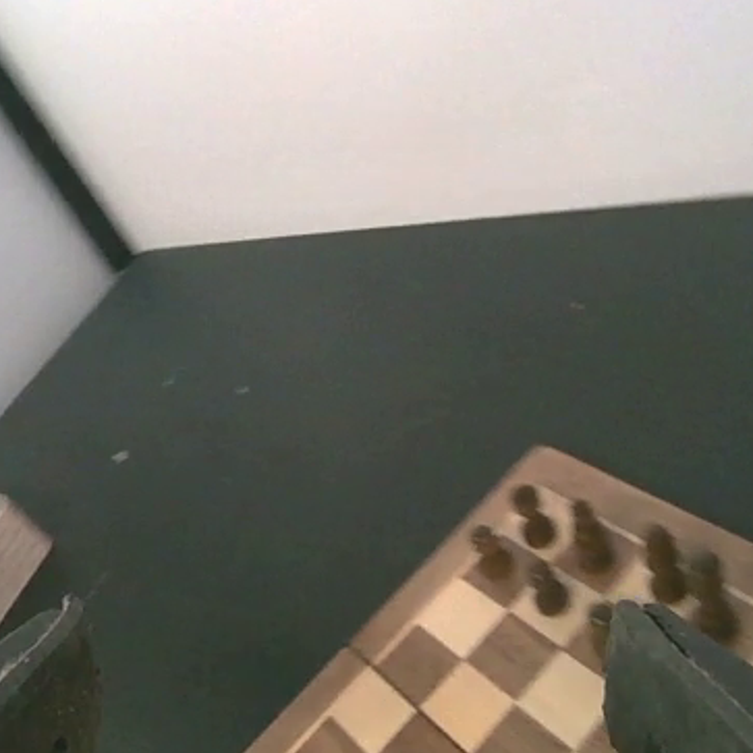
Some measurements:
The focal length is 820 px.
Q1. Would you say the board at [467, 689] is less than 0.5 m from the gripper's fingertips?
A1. Yep

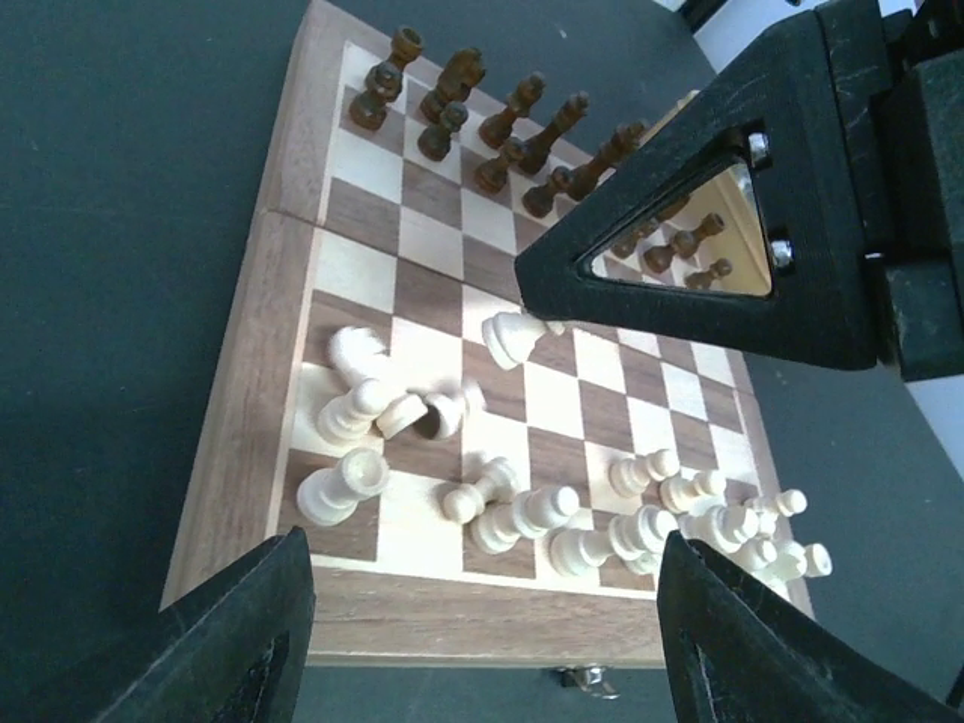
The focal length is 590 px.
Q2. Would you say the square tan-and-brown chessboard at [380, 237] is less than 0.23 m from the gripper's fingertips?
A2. Yep

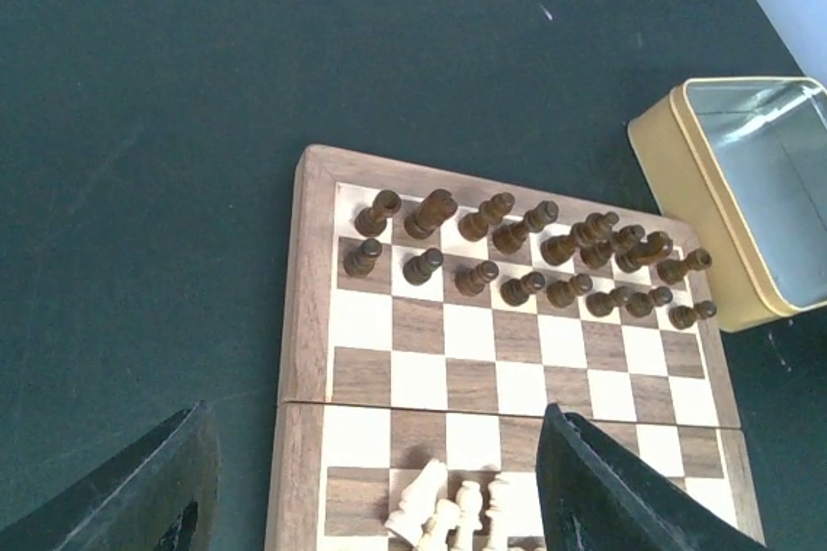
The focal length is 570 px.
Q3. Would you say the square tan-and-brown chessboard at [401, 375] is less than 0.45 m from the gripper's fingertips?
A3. Yep

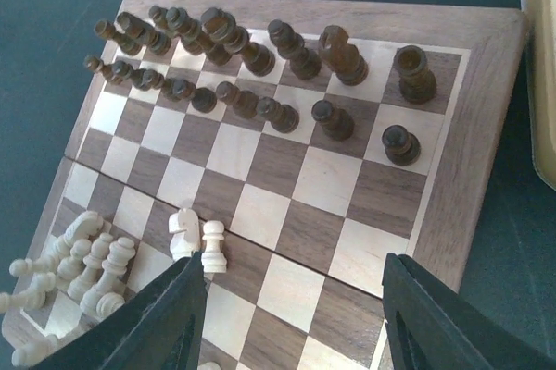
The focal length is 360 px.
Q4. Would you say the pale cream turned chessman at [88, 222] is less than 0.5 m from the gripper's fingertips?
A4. Yep

